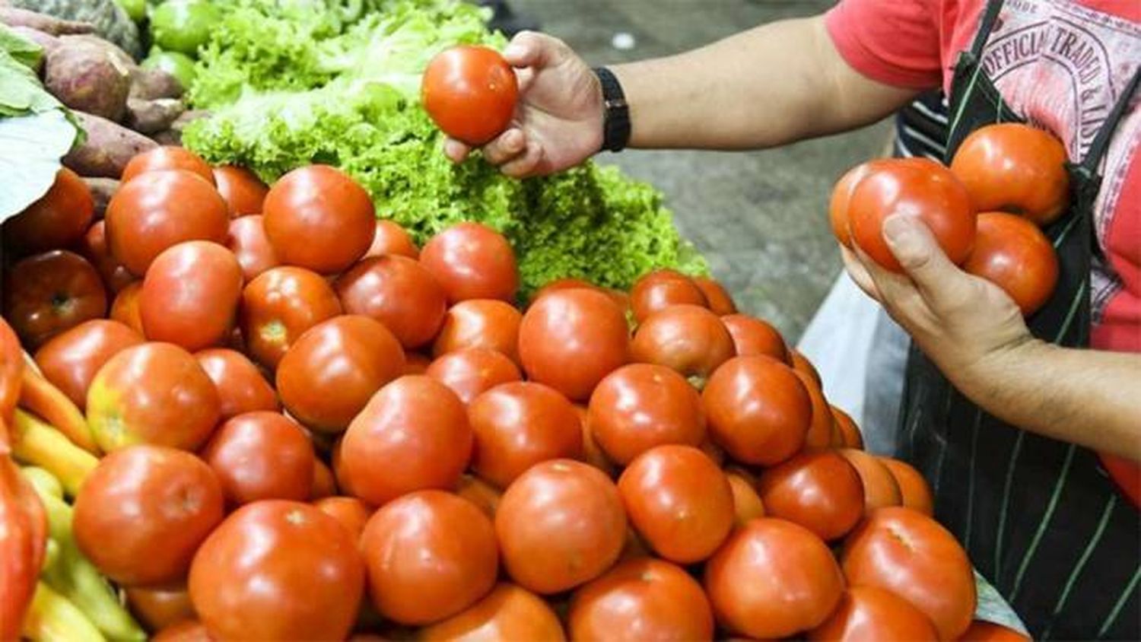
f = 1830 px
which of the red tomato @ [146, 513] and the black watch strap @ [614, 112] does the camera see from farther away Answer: the black watch strap
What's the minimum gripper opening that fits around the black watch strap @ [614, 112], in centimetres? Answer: 2.0 centimetres
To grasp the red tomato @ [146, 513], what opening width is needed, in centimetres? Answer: 7.8 centimetres
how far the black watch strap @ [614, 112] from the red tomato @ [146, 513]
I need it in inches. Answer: 22.5 inches
